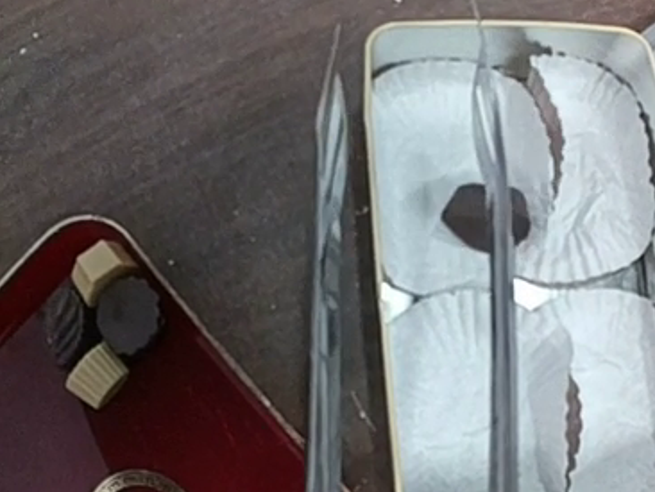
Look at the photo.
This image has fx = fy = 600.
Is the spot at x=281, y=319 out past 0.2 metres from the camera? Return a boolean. true
